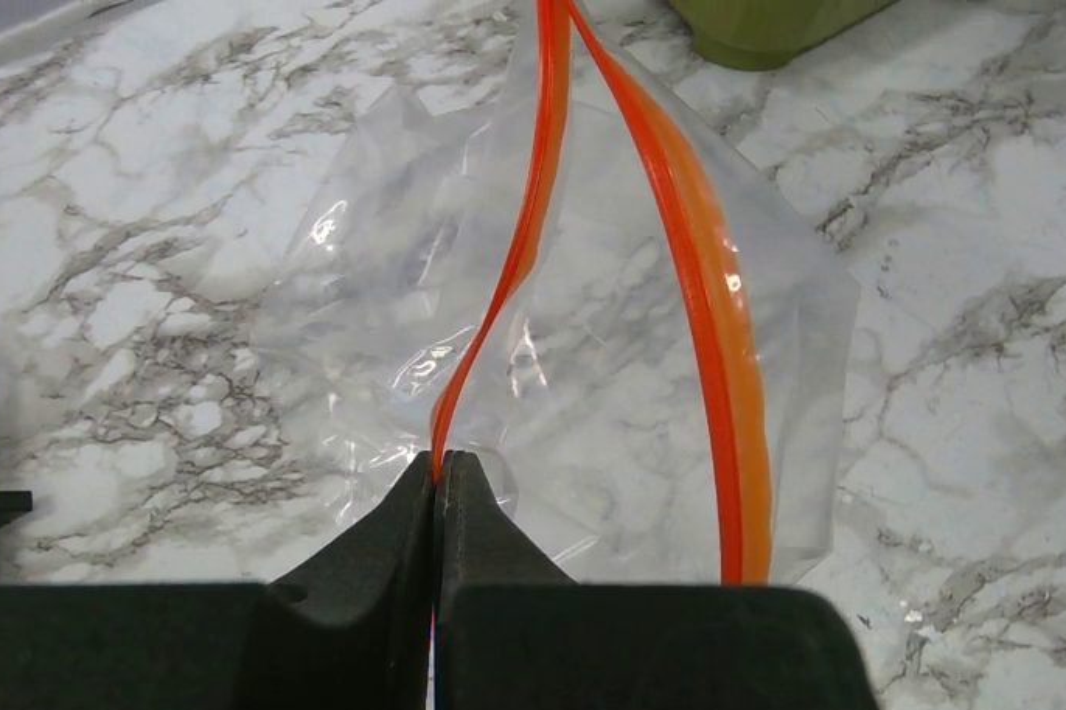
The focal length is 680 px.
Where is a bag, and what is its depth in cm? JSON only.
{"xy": [650, 431], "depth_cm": 39.5}
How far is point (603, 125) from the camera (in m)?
0.461
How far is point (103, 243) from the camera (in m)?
0.461
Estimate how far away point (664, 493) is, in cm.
38.3
